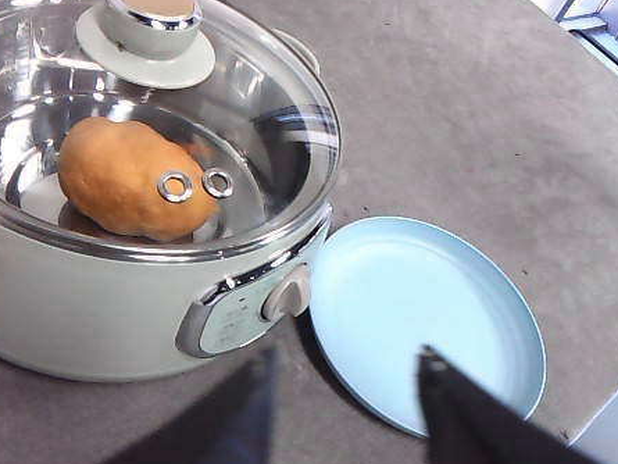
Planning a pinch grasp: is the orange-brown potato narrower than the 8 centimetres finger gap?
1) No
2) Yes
2) Yes
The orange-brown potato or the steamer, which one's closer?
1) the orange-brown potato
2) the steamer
2) the steamer
